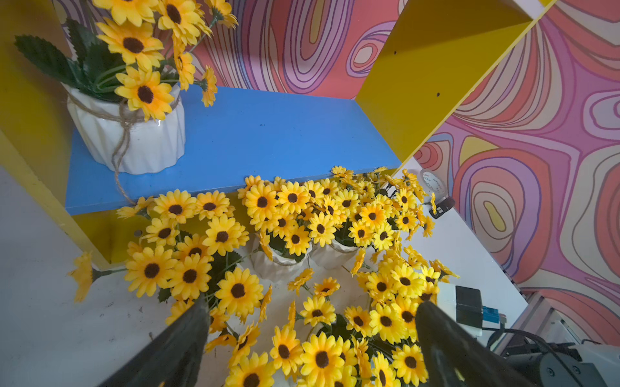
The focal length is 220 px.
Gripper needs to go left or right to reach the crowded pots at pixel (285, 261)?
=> Easy: left.
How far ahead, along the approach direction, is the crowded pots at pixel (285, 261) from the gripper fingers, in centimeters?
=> Estimated 16.9 cm.
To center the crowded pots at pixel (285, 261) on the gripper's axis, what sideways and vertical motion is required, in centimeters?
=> Move 3.7 cm left and 13.4 cm down.
